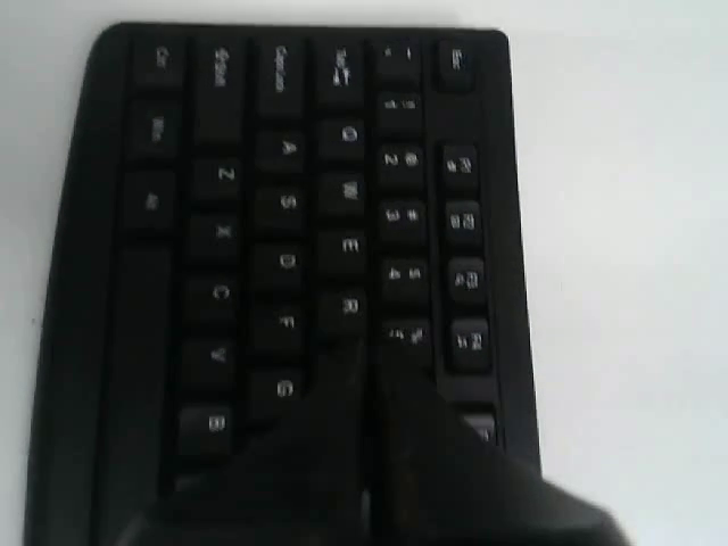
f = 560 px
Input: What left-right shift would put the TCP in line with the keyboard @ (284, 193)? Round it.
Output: Left: 1 inch
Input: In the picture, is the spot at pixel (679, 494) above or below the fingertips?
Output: Below
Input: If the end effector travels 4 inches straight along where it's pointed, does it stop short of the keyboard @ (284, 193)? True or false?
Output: False
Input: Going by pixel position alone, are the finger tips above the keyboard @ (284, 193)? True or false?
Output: False
